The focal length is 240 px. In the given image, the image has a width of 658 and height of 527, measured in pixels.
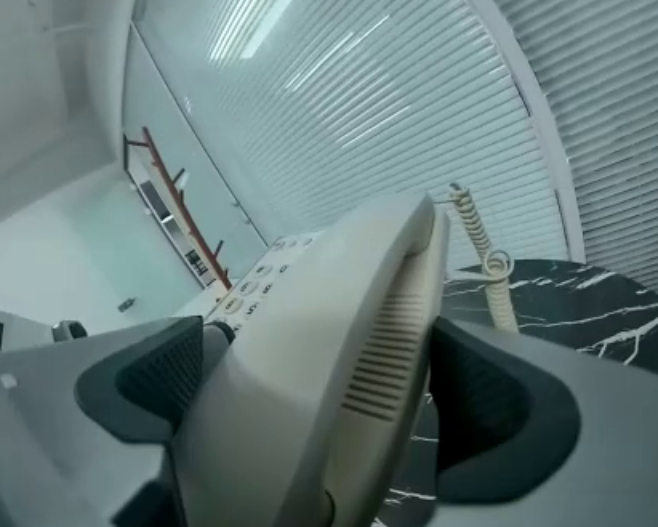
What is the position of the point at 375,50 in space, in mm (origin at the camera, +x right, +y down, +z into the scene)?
(116, -483, 418)

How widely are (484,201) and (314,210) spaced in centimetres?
55.7

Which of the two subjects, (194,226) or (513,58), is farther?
(194,226)

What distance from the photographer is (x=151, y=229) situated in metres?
2.887

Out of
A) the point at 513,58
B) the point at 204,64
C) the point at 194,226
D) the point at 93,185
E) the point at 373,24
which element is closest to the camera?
the point at 513,58

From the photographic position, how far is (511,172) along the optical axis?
44.5 centimetres

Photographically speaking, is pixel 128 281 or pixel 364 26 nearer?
pixel 364 26

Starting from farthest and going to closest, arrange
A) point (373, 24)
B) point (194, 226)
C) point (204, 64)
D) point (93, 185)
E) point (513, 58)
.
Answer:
point (93, 185) > point (194, 226) > point (204, 64) > point (373, 24) > point (513, 58)

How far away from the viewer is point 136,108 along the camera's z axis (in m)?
1.278

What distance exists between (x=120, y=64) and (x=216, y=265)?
174.2 centimetres

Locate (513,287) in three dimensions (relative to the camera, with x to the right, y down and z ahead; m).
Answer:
(0.425, 0.073, 0.499)

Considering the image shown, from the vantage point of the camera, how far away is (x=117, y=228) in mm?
2561

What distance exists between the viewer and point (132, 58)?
94.8 cm

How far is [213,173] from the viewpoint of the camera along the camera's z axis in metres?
1.103

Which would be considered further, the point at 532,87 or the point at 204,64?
the point at 204,64

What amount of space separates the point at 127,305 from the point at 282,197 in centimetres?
304.3

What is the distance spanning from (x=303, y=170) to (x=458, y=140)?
0.499 metres

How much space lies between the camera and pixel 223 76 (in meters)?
0.683

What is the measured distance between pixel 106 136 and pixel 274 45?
357.8 cm

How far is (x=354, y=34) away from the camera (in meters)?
0.410

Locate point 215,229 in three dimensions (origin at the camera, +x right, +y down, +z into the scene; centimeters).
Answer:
(-74.3, -20.0, 147.8)

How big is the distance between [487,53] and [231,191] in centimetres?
113.7

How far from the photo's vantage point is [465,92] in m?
0.392
